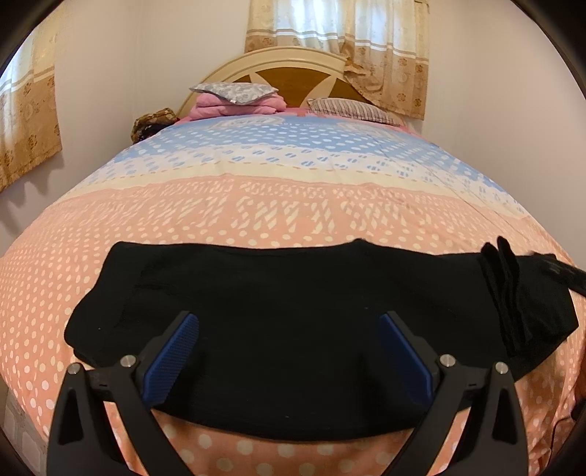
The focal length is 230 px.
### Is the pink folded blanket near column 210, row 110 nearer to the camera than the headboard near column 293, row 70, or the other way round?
The pink folded blanket

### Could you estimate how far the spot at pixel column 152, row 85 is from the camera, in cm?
126.6 cm

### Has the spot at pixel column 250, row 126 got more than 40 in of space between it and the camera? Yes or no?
No

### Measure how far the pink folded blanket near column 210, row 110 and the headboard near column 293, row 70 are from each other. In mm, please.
759 mm

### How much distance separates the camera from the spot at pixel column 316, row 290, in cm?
16.5 cm

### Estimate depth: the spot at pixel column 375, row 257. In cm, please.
18.7 cm

